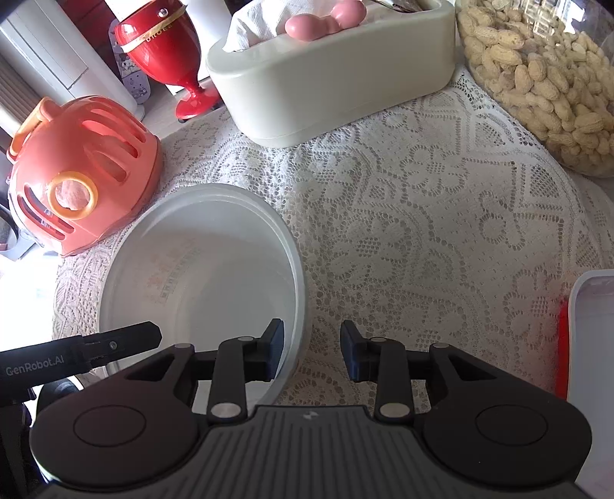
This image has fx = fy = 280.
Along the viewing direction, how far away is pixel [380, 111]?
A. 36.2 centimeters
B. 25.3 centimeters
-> B
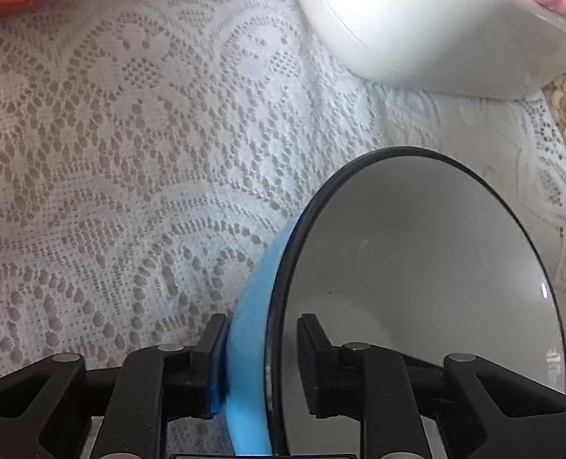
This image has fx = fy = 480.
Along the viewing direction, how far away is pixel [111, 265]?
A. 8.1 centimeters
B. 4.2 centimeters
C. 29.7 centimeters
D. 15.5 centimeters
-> D
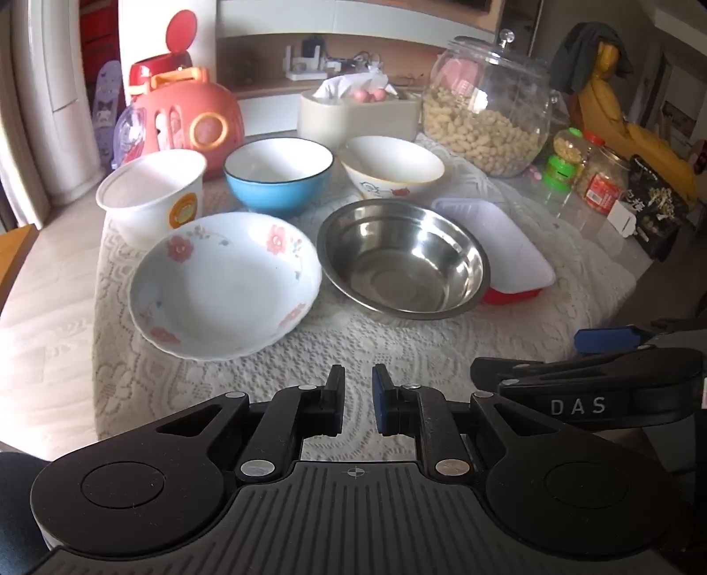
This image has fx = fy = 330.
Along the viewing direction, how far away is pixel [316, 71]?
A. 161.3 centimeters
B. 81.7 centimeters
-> A
